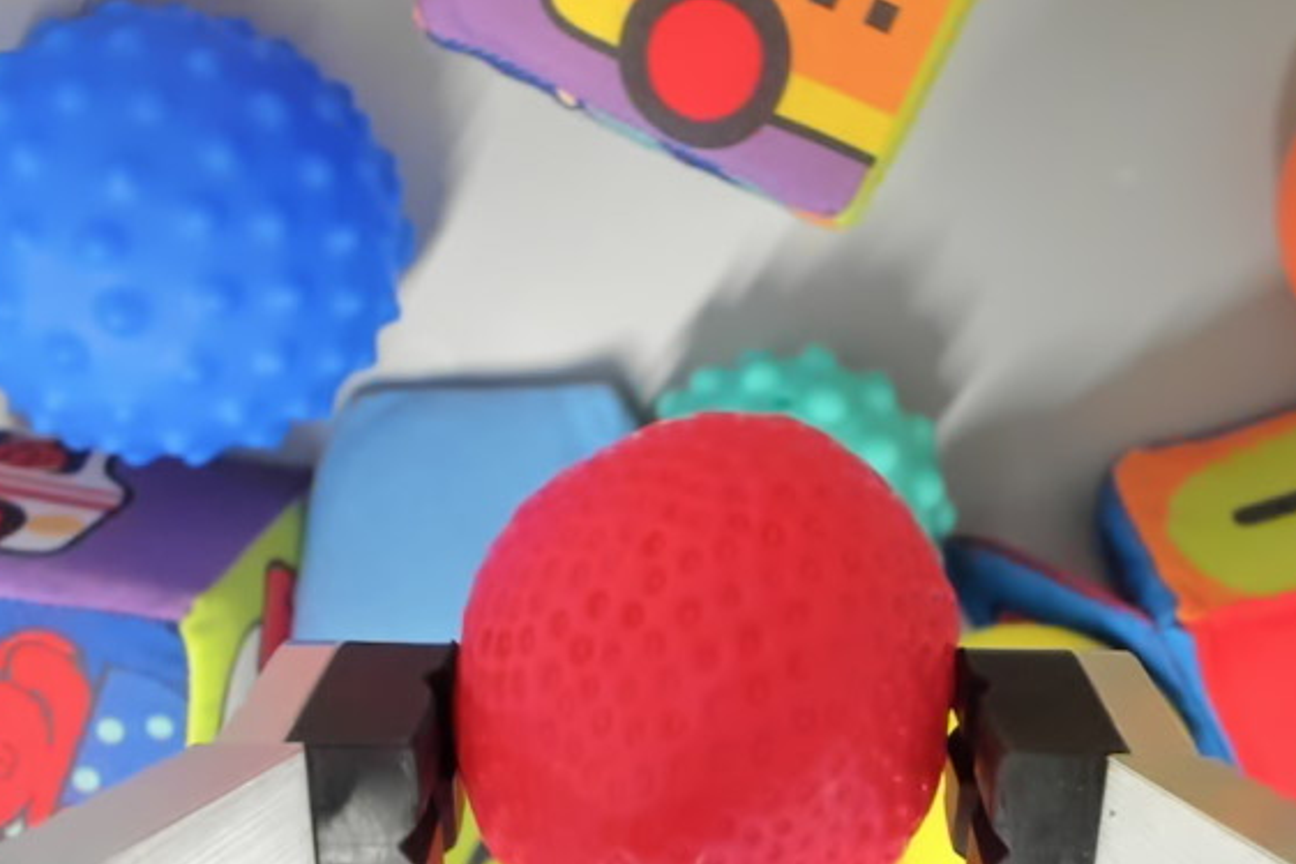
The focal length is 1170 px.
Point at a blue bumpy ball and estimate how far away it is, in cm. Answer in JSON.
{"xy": [187, 233], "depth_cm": 19.0}
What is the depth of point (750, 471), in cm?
10.5
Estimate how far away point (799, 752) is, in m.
0.095
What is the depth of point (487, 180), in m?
0.262
